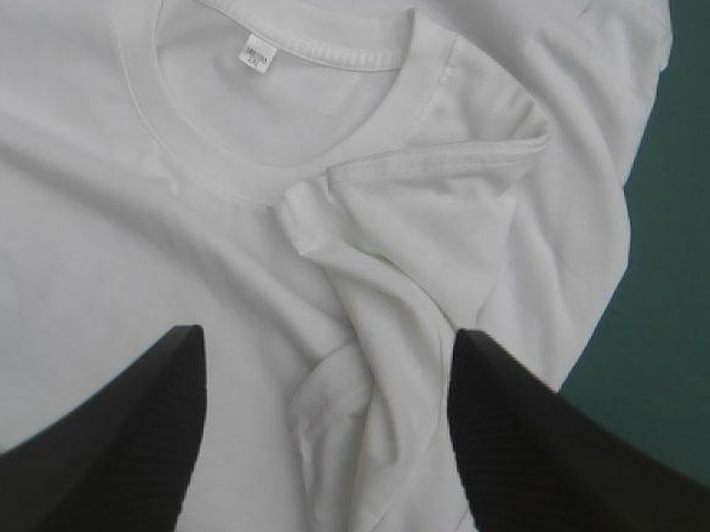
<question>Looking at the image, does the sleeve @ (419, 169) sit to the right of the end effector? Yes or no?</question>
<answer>yes</answer>
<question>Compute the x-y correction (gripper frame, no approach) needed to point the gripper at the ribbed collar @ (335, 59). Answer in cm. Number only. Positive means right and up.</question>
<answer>[0.5, 3.8]</answer>
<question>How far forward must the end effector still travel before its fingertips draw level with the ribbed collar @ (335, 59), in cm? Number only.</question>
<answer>21.6</answer>
